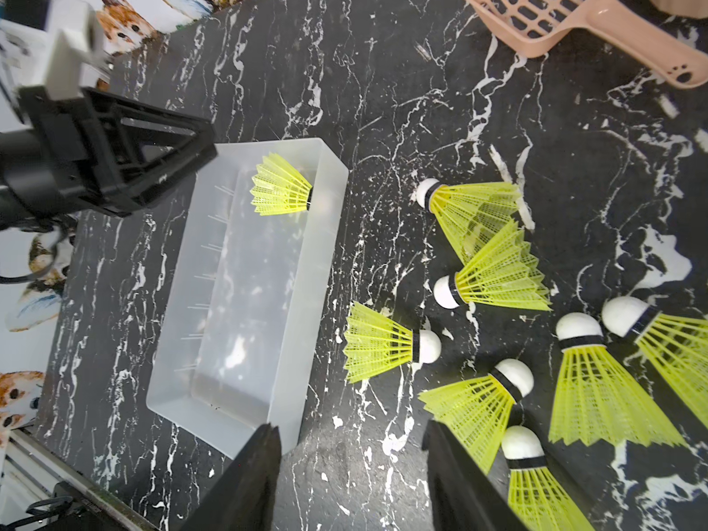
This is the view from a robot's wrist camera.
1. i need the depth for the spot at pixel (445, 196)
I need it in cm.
25.1
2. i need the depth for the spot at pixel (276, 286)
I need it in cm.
34.9
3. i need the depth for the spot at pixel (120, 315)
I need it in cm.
47.8
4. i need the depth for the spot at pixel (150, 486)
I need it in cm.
39.0
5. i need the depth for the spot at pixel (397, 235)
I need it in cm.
29.7
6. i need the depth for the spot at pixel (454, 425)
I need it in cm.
22.5
